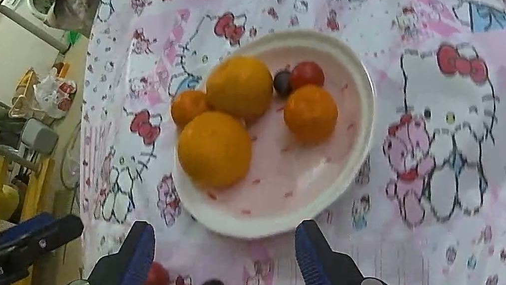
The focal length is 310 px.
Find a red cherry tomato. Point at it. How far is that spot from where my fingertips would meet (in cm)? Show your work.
Where the fingertips would meet: pixel (226, 235), depth ≈ 12.9 cm
Red cherry tomato: pixel (306, 73), depth ≈ 25.0 cm
Forward = object depth - fingertip depth = 25.0 - 12.9 = 12.1 cm
Right of the fingertips ≈ 6.9 cm
Down from the fingertips ≈ -10.2 cm
Distance = sqrt(forward^2 + right^2 + down^2) = sqrt(12.1^2 + 6.9^2 + (-10.2)^2) = 17.3 cm
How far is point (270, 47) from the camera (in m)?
0.292
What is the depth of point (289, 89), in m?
0.271
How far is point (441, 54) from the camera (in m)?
0.188
